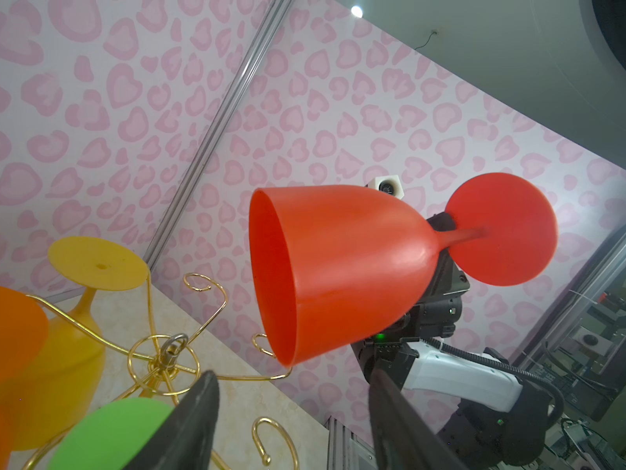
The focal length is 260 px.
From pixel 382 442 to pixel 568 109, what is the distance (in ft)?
9.734

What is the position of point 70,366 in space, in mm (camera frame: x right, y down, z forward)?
(-217, 110, 216)

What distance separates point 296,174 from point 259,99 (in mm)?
233

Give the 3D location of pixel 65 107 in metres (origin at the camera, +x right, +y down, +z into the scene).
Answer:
(-0.403, -0.194, 0.393)

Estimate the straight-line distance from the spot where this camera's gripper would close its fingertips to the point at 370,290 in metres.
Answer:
0.051

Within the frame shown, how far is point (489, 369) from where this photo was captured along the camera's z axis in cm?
37.8

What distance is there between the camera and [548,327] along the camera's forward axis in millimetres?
708

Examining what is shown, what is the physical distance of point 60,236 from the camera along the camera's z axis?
1.636ft

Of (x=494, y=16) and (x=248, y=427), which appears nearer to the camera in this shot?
(x=248, y=427)

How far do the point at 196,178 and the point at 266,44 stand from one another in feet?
1.344

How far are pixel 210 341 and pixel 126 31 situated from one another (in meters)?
0.684

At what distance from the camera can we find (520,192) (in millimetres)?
183

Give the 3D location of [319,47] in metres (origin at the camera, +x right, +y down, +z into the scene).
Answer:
(0.013, -0.487, 0.737)

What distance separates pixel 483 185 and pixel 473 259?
2.00 inches

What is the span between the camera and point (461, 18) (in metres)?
1.949

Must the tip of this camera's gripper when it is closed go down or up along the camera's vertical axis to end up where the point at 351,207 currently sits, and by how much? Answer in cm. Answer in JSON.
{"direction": "up", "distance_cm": 6.4}

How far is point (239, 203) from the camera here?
79.3 centimetres

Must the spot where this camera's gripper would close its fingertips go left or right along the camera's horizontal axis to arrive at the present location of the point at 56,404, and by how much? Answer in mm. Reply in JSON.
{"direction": "left", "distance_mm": 218}

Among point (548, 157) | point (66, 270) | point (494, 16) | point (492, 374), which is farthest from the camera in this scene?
point (494, 16)

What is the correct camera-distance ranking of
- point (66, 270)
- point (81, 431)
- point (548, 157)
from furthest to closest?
point (548, 157), point (66, 270), point (81, 431)

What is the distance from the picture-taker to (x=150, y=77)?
0.503 m

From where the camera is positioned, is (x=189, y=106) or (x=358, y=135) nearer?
(x=189, y=106)

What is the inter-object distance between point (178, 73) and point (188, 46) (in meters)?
0.056

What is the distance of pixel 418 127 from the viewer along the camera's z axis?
73.8cm

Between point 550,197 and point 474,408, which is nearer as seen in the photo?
point 474,408

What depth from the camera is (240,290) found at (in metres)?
0.815

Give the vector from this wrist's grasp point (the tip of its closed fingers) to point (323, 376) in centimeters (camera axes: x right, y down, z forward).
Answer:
(3.7, 35.0, 70.8)
